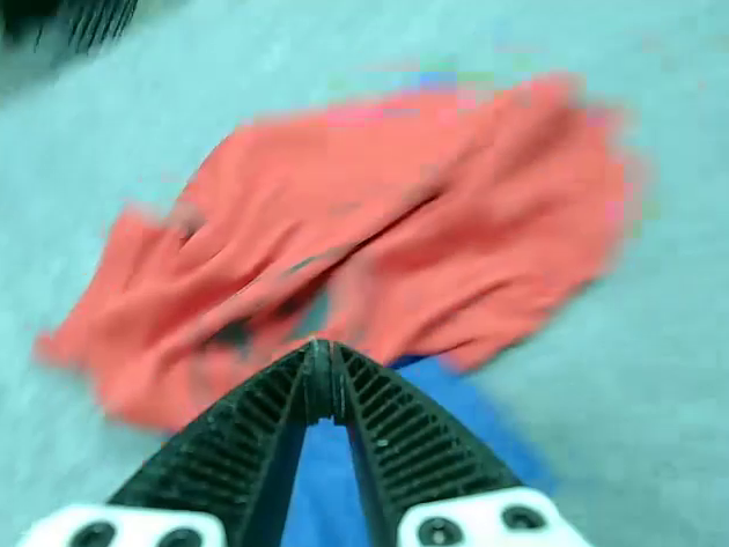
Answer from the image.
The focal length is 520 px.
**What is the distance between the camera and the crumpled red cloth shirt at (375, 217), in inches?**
The depth is 11.4in.

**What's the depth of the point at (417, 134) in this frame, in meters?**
Its depth is about 0.317m.

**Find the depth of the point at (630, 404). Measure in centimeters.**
It's about 28.1cm away.

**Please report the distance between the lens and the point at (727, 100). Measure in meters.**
Estimated at 0.312m.

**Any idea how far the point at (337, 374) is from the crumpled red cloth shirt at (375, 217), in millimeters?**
About 180mm, straight-line.

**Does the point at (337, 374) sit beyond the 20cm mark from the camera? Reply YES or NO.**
NO

